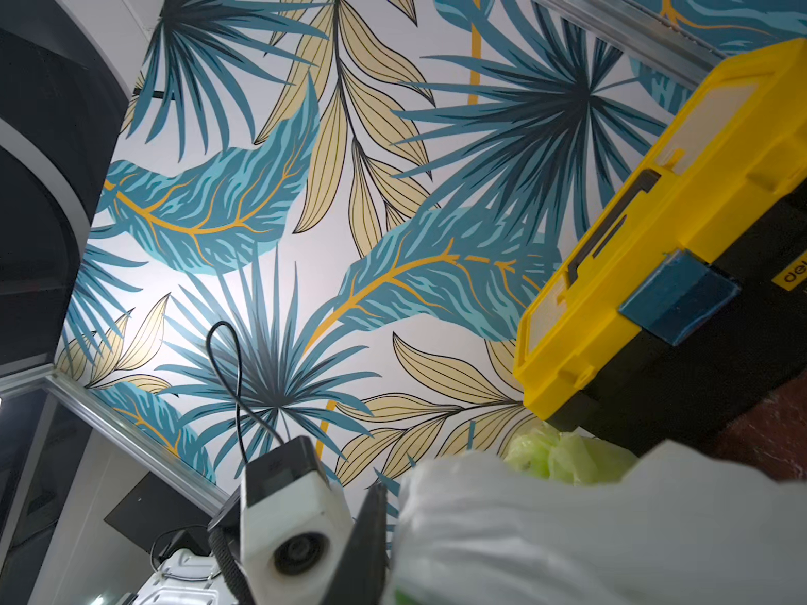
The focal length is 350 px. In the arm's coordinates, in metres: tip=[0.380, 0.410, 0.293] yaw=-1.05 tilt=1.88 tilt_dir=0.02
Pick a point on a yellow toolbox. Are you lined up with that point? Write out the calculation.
Yellow toolbox: pixel (741, 258)
Spot straight below the gripper: (411, 504)
Gap right in the picture ~ 0.227 m
Gap up in the picture ~ 0.161 m
Picture right, in the arm's axes = (cos(yaw), sin(yaw)) = (cos(-1.05), sin(-1.05)) = (0.498, -0.867)
Picture up, in the arm's axes = (-sin(yaw), cos(yaw)) = (0.867, 0.498)
Move = gap right * picture right + gap up * picture up = 0.227 * (0.498, -0.867) + 0.161 * (0.867, 0.498) = (0.253, -0.117) m
Target = tip + move = (0.380, 0.410) + (0.253, -0.117) = (0.633, 0.293) m
Distance to move = sqrt(0.253**2 + (-0.117)**2) = 0.279 m
Lined up (within 0.02 m)? 0.279 >= 0.02, so no
